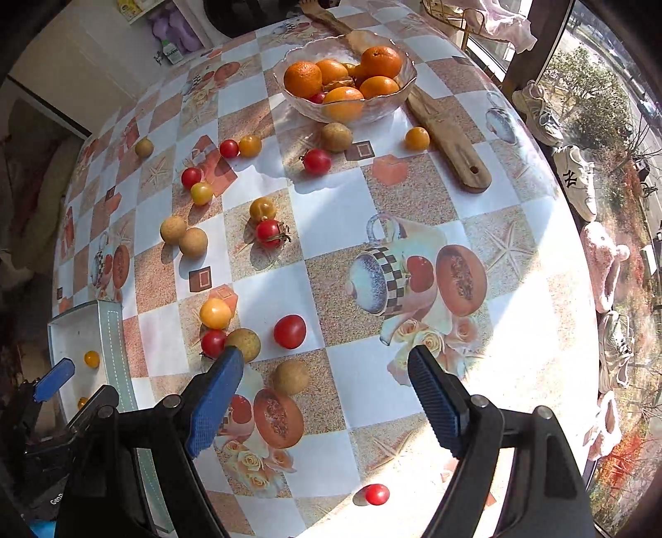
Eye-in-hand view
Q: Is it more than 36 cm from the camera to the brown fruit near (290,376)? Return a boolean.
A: False
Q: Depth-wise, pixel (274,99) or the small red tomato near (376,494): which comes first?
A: The small red tomato near (376,494)
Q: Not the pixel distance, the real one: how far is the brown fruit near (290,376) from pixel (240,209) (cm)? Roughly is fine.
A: 14 cm
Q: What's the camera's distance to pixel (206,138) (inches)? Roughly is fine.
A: 9 in
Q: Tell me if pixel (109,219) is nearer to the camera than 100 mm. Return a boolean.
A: False
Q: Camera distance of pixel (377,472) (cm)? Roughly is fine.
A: 16 cm
